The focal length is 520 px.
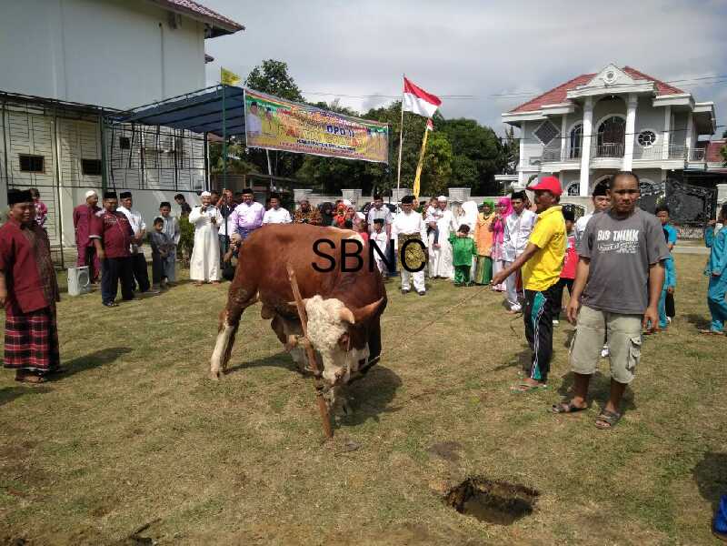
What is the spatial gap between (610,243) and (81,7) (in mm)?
17921

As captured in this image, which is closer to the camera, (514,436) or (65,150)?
(514,436)

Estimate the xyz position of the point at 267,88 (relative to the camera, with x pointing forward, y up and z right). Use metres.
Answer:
(34.19, 11.99, -6.25)

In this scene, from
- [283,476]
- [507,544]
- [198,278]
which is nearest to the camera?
[507,544]

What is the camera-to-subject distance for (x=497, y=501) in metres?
3.37

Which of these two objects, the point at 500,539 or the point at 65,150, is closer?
the point at 500,539

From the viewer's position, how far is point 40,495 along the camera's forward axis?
11.0 feet

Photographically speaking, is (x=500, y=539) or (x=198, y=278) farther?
(x=198, y=278)

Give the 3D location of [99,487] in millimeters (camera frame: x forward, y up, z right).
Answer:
(3465, -1413, -1743)

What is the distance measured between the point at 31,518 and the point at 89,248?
7.83m

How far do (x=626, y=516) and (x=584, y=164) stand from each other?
28899 millimetres

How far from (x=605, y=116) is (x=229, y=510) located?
3163 cm

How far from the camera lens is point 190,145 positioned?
61.8ft

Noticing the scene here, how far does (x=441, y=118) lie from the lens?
4625cm

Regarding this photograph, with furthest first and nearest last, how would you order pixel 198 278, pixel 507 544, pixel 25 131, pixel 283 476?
1. pixel 25 131
2. pixel 198 278
3. pixel 283 476
4. pixel 507 544

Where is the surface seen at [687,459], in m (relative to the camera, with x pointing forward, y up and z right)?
(3.77, -1.34, 2.33)

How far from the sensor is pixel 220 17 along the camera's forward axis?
19656 mm

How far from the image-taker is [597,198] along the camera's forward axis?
655 cm

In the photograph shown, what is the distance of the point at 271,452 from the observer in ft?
12.9

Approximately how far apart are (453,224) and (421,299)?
2911 mm

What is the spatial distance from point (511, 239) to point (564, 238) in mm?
3101

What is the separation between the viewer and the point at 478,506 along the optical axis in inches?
131

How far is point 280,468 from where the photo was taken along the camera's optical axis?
369 cm
